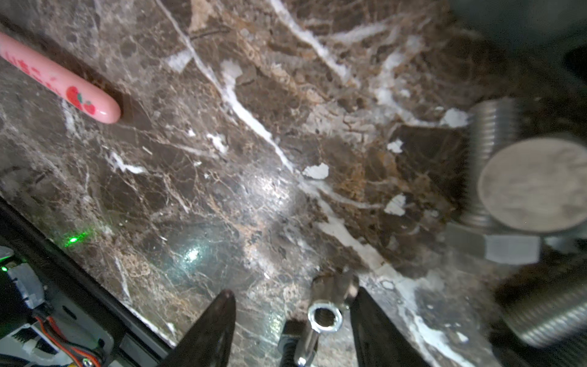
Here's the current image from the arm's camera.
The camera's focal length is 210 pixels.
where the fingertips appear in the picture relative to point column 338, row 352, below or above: above
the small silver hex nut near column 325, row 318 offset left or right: 1.7 centimetres right
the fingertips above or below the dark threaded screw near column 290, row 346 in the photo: above
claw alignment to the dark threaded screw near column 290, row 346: 0.1 centimetres left and 4.4 centimetres down
